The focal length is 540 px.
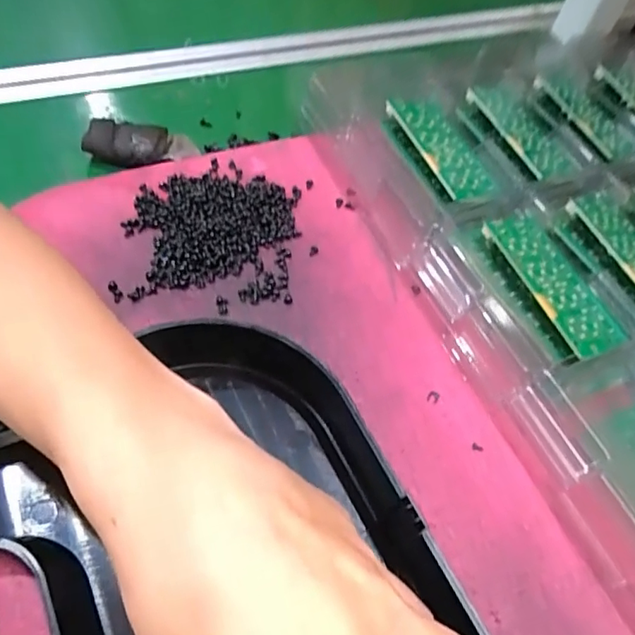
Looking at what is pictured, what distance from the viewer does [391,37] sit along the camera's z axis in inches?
19.69

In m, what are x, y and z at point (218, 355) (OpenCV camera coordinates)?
(-0.048, 0.018, 0.264)

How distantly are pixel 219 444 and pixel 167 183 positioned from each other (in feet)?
0.744

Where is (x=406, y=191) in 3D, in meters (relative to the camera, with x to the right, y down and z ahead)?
(0.057, -0.081, 0.348)

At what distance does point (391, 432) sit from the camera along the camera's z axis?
28.2 centimetres

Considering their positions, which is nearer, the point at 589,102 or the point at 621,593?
the point at 621,593

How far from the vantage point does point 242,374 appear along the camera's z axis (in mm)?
271

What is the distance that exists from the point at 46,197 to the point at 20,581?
8.67 inches

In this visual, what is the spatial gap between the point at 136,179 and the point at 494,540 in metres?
0.294

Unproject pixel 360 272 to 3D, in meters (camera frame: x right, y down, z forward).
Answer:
(0.027, -0.028, 0.338)

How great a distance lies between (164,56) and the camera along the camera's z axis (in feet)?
1.462

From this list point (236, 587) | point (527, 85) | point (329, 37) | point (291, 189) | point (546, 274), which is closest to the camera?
point (236, 587)

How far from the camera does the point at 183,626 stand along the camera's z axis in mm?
150

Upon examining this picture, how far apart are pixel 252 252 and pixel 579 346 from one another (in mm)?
191

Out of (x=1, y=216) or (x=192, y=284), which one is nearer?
(x=1, y=216)

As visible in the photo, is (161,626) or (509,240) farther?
(509,240)

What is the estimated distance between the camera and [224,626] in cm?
14.9

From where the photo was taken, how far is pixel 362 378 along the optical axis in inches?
11.68

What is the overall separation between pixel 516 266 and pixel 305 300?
12.2 centimetres

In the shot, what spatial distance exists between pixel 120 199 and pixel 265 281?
109 mm

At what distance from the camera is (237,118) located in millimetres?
412

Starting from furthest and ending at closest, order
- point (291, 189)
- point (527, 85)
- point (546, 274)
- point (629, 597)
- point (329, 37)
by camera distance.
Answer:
point (329, 37) → point (527, 85) → point (291, 189) → point (546, 274) → point (629, 597)

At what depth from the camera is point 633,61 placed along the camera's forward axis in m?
0.466
